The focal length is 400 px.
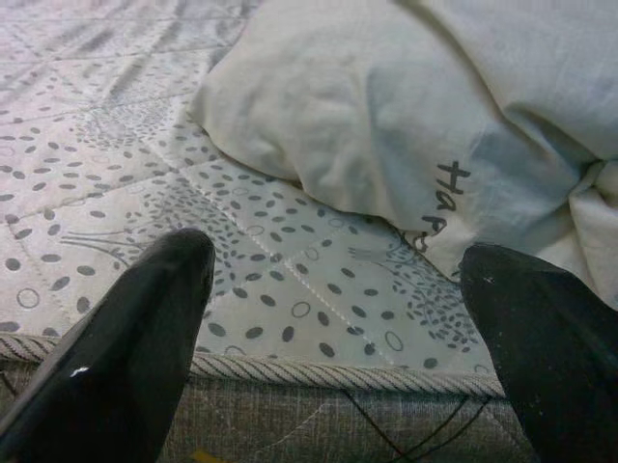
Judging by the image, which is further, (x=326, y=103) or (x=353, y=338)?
(x=326, y=103)

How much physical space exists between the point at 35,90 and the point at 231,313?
26.0 centimetres

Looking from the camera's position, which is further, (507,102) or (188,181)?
(188,181)

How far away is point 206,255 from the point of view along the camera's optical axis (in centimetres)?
9.4

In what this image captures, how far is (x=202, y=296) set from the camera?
0.094 m

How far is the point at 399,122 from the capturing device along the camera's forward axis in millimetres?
210

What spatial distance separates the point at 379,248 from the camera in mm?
250

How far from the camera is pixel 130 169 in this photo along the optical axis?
10.01 inches

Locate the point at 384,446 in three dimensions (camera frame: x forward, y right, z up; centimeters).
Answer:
(18.0, 3.2, -9.9)

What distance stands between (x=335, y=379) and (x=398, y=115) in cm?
13.7

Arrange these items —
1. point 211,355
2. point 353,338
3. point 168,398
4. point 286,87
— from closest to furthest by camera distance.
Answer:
point 168,398 → point 211,355 → point 353,338 → point 286,87

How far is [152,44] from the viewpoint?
42.2 centimetres

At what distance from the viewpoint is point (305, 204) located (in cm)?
26.8

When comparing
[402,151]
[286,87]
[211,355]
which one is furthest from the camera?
[286,87]

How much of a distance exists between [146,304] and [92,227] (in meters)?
0.172

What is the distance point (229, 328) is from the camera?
18.3cm

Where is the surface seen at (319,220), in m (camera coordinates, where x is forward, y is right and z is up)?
(0.258, 0.003, 0.007)

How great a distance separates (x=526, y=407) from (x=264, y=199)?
0.683 ft

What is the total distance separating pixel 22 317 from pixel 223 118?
17.0 cm

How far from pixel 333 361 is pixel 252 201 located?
0.395 ft

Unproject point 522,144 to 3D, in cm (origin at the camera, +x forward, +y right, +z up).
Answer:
(19.5, 10.4, 4.4)

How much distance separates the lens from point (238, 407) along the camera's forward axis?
167 millimetres

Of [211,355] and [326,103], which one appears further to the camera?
[326,103]
